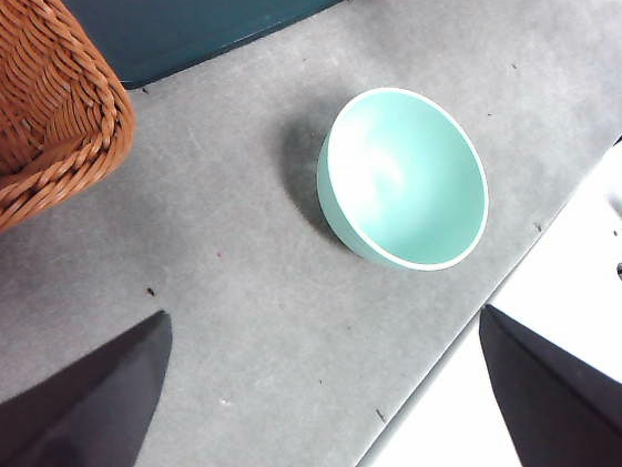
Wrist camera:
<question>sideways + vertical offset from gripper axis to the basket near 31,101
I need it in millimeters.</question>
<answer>left 151 mm, then up 29 mm</answer>
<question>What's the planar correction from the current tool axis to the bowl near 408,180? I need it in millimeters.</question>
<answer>right 60 mm, then down 46 mm</answer>
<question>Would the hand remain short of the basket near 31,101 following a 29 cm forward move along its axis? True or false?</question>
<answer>false</answer>
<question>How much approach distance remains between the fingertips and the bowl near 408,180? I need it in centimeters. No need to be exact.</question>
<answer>25 cm</answer>
